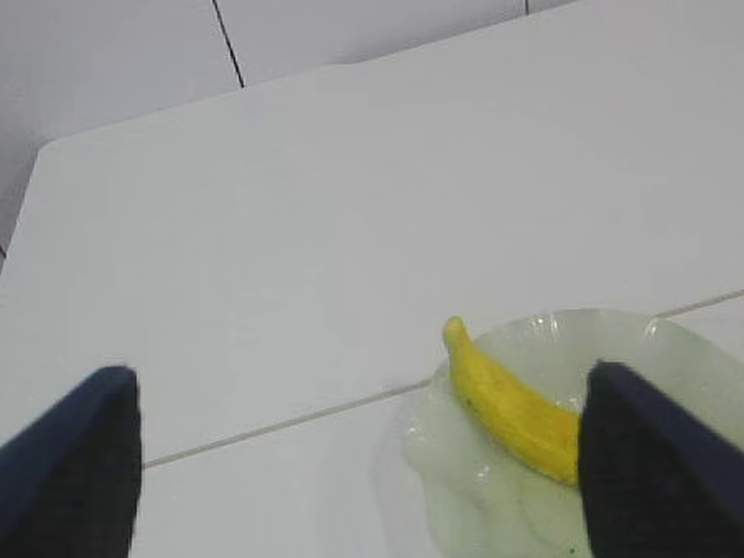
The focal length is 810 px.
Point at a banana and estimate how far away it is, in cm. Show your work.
Pixel: (534, 428)
Edge pixels: (487, 431), (525, 385)
Size in the image = sqrt((525 - 487)^2 + (431 - 385)^2) = 60 px
Physical size ≈ 3.8 cm
Distance = focal length * physical size / size in the image = 810 * 3.8 / 60 = 51.3 cm
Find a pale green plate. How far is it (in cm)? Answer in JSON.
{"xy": [494, 511], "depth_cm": 50.2}
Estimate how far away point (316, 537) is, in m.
0.524
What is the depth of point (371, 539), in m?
0.515
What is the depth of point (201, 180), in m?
0.931
